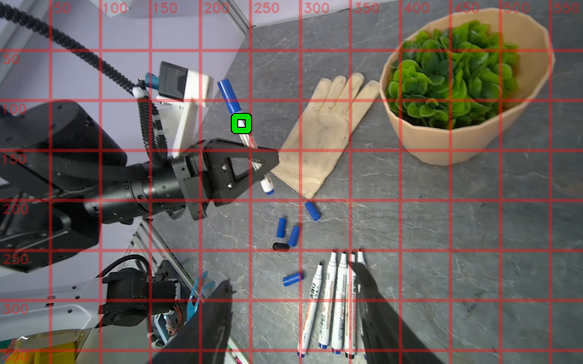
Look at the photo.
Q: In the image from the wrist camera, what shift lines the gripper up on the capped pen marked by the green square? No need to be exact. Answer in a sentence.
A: Relative to where the gripper currently aims, the capped pen marked by the green square lies 6 centimeters left and 3 centimeters up.
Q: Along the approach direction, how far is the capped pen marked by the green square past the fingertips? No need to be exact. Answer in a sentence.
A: Moving straight along its axis, the tool tip reaches the level of the capped pen marked by the green square after 17 centimeters.
